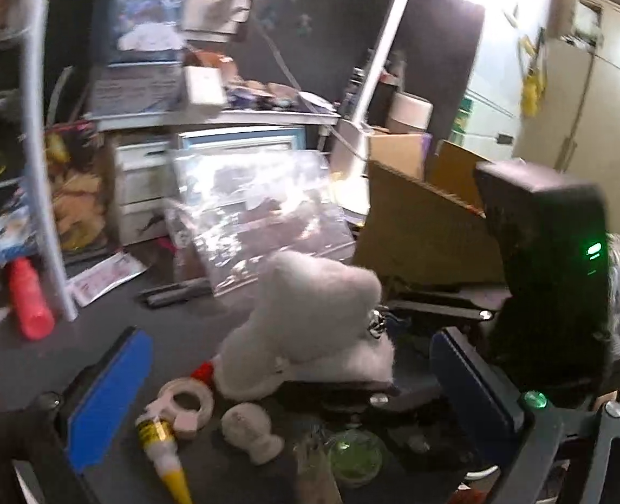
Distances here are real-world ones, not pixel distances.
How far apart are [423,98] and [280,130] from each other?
0.448 meters

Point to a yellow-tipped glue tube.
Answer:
(169, 467)

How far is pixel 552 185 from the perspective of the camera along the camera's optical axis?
8.8 cm

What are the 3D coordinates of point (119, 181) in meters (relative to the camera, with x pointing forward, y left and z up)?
(0.302, 0.200, 0.072)

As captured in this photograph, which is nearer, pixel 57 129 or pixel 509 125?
pixel 57 129

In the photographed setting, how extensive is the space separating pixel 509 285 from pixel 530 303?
2.6 centimetres

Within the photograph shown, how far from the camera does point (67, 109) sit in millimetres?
247

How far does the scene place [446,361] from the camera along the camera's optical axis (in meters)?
0.099

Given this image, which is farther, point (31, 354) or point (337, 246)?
point (337, 246)

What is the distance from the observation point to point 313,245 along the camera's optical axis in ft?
1.346

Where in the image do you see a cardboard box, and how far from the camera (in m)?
(429, 234), 0.260 m

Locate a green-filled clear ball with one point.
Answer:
[356, 454]

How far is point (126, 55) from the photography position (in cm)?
24.9

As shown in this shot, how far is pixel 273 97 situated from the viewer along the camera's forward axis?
408mm

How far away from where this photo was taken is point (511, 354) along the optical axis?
0.131 metres

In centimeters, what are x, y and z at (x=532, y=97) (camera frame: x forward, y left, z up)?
(187.2, -168.2, 110.8)

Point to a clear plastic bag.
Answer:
[261,213]

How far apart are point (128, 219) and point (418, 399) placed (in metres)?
0.342

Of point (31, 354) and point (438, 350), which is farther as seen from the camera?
point (31, 354)

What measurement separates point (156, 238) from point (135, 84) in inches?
7.34

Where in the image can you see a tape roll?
(185,402)

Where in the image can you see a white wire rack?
[34,136]

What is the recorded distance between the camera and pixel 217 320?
302 millimetres
